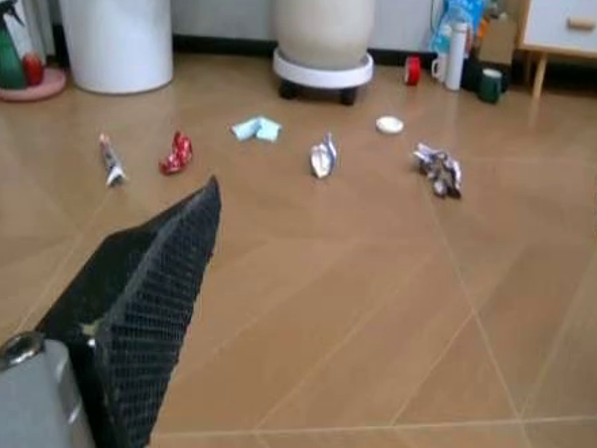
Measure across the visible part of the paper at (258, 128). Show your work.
Real size ≈ 15.7 cm
Opposite edges: (232, 127), (280, 129)
Size in pixels = √((280 - 232)² + (129 - 127)²) = 48 px
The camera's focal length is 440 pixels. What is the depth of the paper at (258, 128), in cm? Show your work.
Distance = focal length · real size / size in pixels = 440 · 15.7 / 48 = 143.9 cm
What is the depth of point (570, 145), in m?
1.570
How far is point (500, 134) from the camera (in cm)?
158.5
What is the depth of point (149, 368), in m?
0.079
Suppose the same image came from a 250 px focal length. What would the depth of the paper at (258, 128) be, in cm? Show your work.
Distance = focal length · real size / size in pixels = 250 · 15.7 / 48 = 81.8 cm
